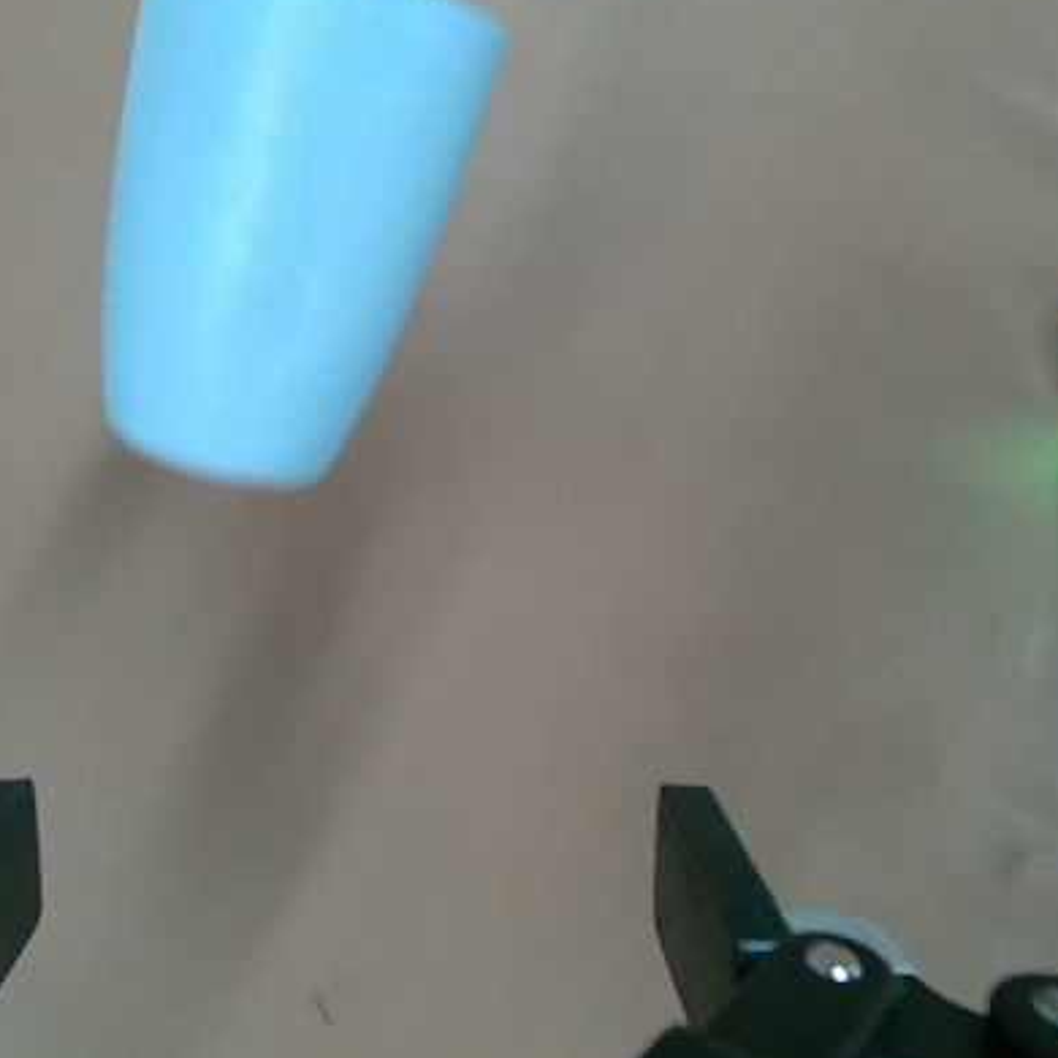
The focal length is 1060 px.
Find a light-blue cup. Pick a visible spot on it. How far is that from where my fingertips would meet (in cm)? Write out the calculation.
Where the fingertips would meet: at (346, 848), depth ≈ 16.4 cm
Light-blue cup: at (310, 85), depth ≈ 21.7 cm
Ahead = object depth − fingertip depth = 21.7 − 16.4 = 5.3 cm
Right of the fingertips ≈ -1.1 cm
Down from the fingertips ≈ -13.8 cm
Distance = √(ahead² + right² + down²) = √(5.3² + (-1.1)² + (-13.8)²) = 14.8 cm
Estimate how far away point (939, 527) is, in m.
0.726
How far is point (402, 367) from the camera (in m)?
0.690
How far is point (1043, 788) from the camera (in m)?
0.699
